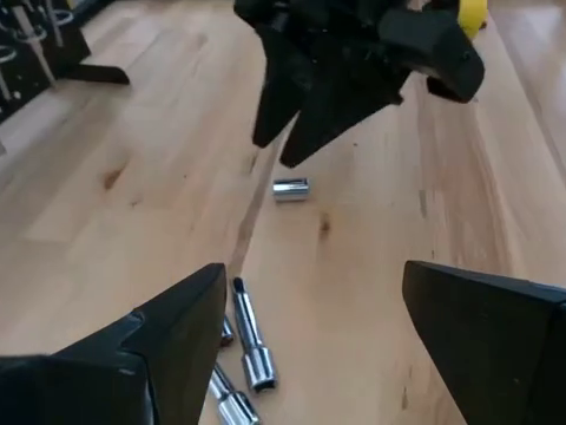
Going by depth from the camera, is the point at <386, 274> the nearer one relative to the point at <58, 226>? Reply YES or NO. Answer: YES
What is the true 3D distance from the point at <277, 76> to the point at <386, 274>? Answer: 5.8 in
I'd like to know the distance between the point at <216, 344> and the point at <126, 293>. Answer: 6.8 in
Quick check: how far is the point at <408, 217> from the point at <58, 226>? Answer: 10.3 in
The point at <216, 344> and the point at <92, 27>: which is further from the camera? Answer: The point at <92, 27>
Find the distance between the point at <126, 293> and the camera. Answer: 9.7 in
